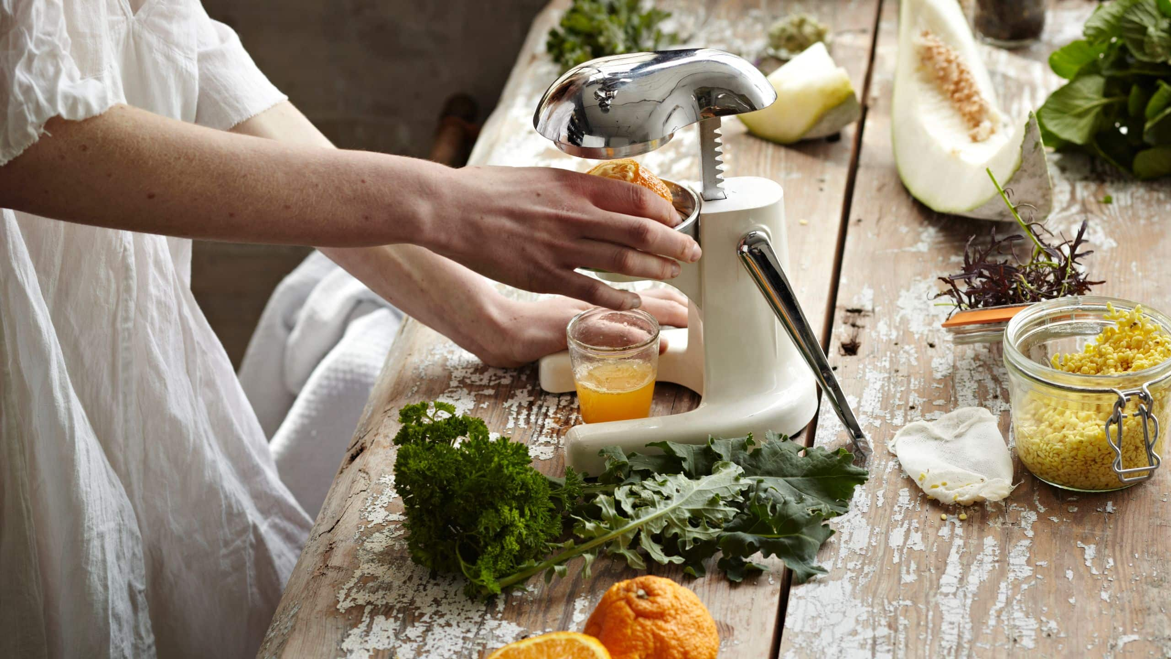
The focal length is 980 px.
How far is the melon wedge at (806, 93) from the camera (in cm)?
154.1
